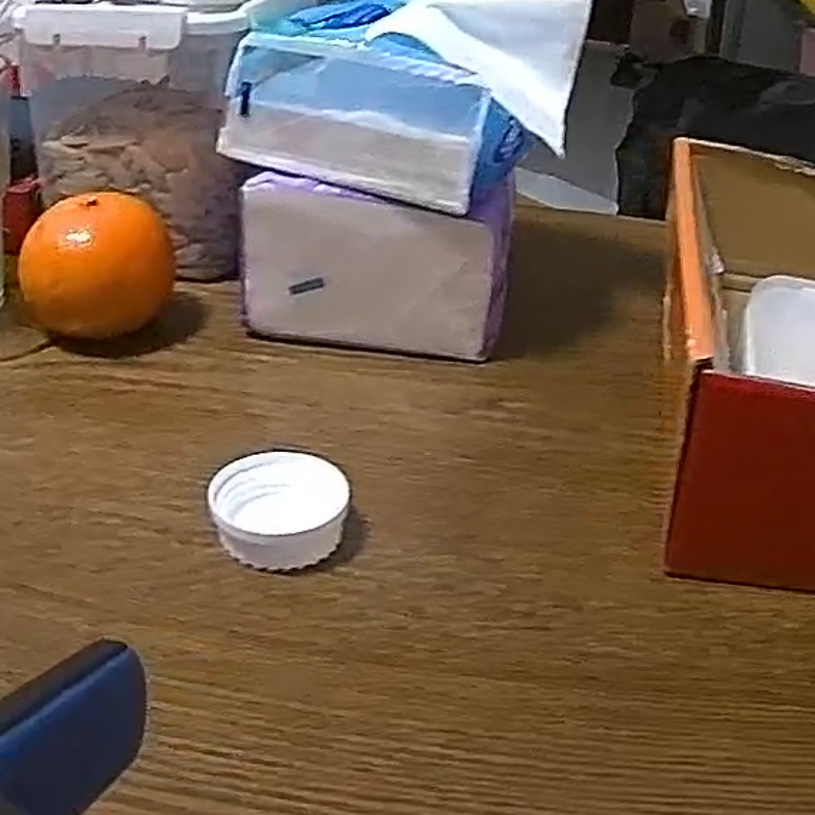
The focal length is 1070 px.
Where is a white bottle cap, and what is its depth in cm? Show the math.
Pixel: (280, 511)
Endpoints: (208, 512), (351, 512)
Apparent size = 351 - 208 = 143 px
Real size ≈ 4.1 cm
Distance from the camera = focal length * real size / apparent size = 1070 * 4.1 / 143 = 30.7 cm
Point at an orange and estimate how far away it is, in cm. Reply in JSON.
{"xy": [95, 266], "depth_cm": 38.4}
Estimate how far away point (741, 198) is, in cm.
47.5
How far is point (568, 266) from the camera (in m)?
0.50
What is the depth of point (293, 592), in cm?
29.2
